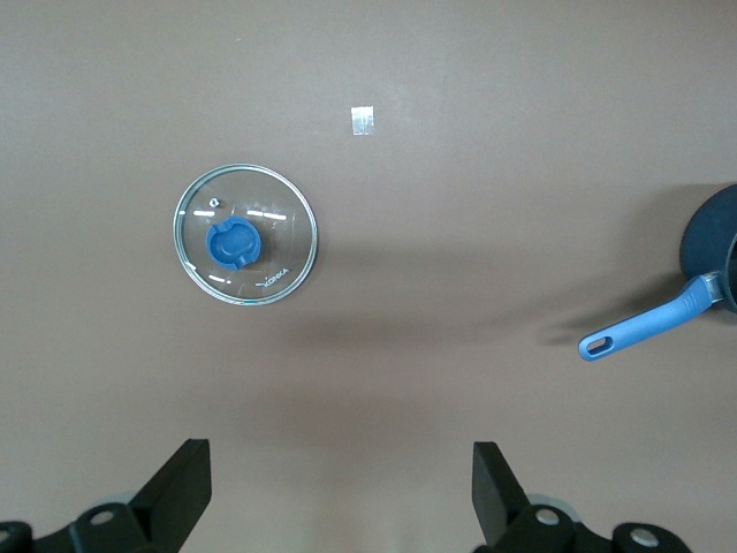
Question: To put the blue knob at the image centre by sliding the object itself, should it move left or right?
Answer: Right

Question: Is the blue knob less or more of a hazard to an arm working on the right side of the view than to one on the left?
Answer: Less

Question: Placing ten identical items end to end, which would make the longer row: ten of the blue knob or the lid?
Answer: The lid

Question: On a crowded shelf, which would be easier to squeeze into a gap, the lid or the blue knob?
Answer: The blue knob

